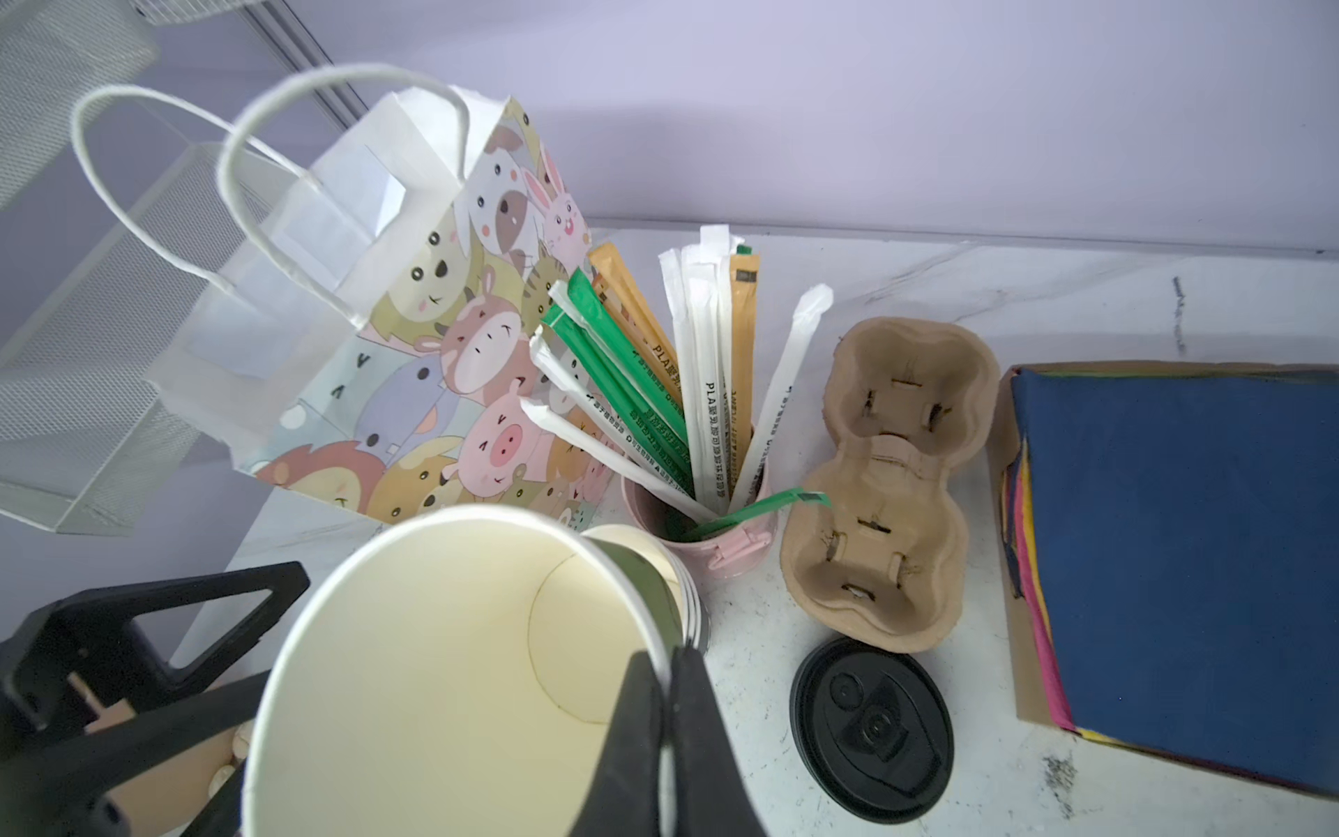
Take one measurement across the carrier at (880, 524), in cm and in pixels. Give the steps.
Real size ≈ 21.5 cm
Edges: (861, 641), (914, 319)
Size in pixels = √((914 − 861)² + (641 − 319)²) = 326 px
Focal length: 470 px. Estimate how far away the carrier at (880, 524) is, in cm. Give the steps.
Depth = focal length × real size / size in pixels = 470 × 21.5 / 326 = 31.0 cm
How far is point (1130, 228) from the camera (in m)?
0.41
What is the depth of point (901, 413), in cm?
37.1
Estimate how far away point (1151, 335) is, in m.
0.37
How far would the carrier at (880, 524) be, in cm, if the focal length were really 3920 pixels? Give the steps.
Depth = focal length × real size / size in pixels = 3920 × 21.5 / 326 = 258.5 cm
